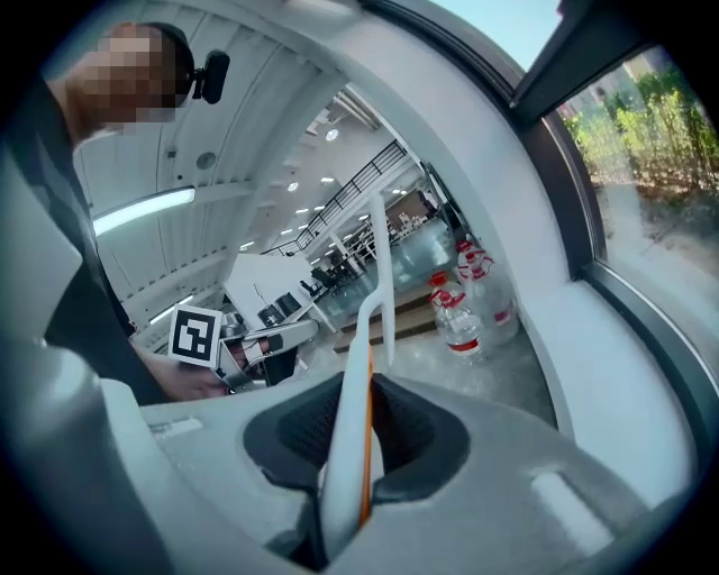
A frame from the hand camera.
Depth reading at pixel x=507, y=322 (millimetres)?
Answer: approx. 794 mm
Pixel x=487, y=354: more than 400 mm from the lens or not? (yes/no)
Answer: yes
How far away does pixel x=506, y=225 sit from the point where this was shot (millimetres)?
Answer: approx. 474 mm
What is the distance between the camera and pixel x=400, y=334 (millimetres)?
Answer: approx. 1597 mm
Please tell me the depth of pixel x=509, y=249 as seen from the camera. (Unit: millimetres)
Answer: approx. 505 mm
